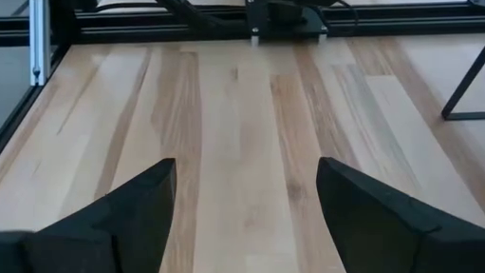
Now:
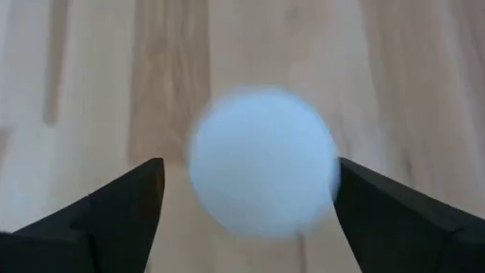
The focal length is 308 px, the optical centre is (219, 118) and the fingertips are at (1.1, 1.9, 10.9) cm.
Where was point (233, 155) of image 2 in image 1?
out of view
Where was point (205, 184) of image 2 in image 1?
out of view
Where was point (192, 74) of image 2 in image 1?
[182, 257]
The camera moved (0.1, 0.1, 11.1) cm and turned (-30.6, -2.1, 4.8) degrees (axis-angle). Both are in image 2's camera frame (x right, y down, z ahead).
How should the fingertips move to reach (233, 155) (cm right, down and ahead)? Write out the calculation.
In image 1: out of view, so can't triangulate
Depth ≈ 9.4 cm
Right of the camera = (x - centre x) * depth / focal length = (233 - 219) * 9.4 / 308 = 0.4 cm
Down from the camera = (y - centre y) * depth / focal length = (155 - 118) * 9.4 / 308 = 1.1 cm
From the fingertips = (right, down, depth) - fingertips = (0.4, 1.1, 9.4) - (1.1, 1.9, 10.9) = (-0.7, -0.8, -1.5) cm
Would the fingertips close on that exact spot? maybe
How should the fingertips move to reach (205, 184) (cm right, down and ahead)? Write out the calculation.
In image 1: out of view, so can't triangulate
Depth ≈ 9.3 cm
Right of the camera = (x - centre x) * depth / focal length = (205 - 219) * 9.3 / 308 = -0.4 cm
Down from the camera = (y - centre y) * depth / focal length = (184 - 118) * 9.3 / 308 = 2.0 cm
From the fingertips = (right, down, depth) - fingertips = (-0.4, 2.0, 9.3) - (1.1, 1.9, 10.9) = (-1.5, 0.1, -1.6) cm
Would the fingertips close on that exact spot? yes
